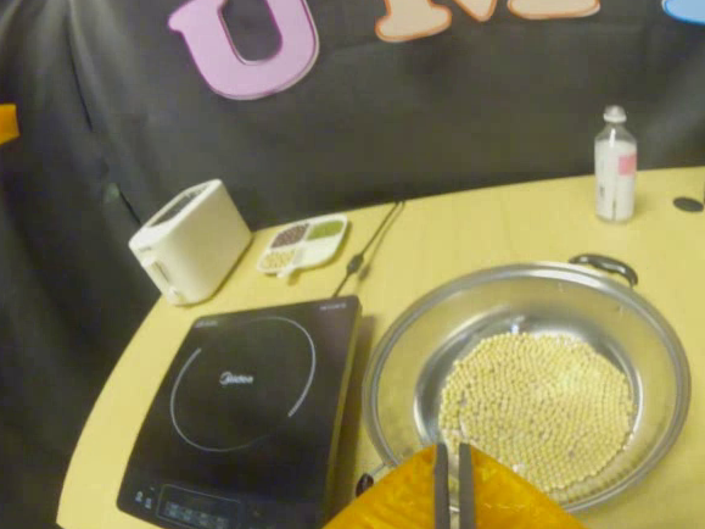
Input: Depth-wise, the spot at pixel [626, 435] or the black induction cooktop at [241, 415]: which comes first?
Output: spot at pixel [626, 435]
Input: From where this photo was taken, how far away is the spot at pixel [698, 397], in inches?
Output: 9.0
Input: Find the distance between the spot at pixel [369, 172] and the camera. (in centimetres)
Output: 67.5
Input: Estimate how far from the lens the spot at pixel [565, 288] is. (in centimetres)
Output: 32.8
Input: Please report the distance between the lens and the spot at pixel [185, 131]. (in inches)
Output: 24.9
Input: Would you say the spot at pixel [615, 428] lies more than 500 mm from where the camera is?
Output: No.
